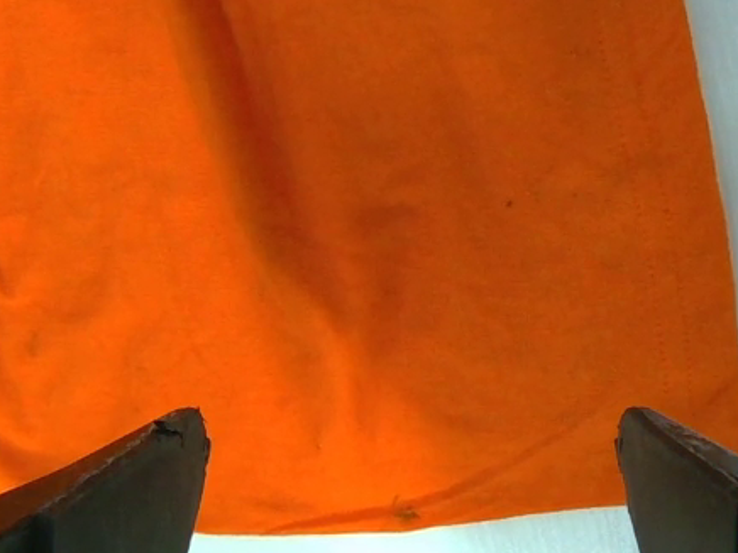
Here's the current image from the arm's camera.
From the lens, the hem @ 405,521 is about 241 millimetres away.
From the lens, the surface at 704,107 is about 187 millimetres away.
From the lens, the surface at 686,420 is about 209 millimetres away.
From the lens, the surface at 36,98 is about 233 millimetres away.
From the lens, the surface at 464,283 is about 214 millimetres away.
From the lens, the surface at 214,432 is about 249 millimetres away.
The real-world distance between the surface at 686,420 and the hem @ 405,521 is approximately 97 millimetres.
